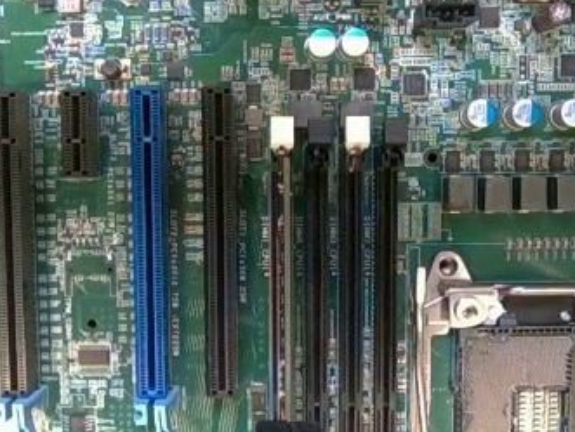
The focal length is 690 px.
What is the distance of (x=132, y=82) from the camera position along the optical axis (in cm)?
20.2

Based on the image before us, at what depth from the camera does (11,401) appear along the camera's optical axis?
0.631 feet

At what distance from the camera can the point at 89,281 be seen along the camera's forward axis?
8.02 inches

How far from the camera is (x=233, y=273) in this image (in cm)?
20.2

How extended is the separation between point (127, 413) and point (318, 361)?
0.061m

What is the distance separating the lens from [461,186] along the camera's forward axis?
0.667ft

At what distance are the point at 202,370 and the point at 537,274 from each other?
0.104m

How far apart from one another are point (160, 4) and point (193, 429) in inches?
5.06

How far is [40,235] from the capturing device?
20.2 cm

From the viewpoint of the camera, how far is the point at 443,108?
0.206 meters

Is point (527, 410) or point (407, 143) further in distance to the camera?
point (527, 410)

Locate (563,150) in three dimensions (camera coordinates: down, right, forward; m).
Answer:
(-0.019, 0.081, 0.207)

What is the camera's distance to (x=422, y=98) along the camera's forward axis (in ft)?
0.674

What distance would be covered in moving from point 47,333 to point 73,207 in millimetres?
40

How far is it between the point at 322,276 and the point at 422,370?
0.039 m

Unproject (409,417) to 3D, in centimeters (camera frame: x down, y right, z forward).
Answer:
(6.1, 3.6, 20.8)

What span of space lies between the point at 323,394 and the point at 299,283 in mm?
34

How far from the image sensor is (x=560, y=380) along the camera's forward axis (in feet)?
0.686

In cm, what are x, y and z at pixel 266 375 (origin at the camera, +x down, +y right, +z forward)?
(4.9, -0.6, 20.7)
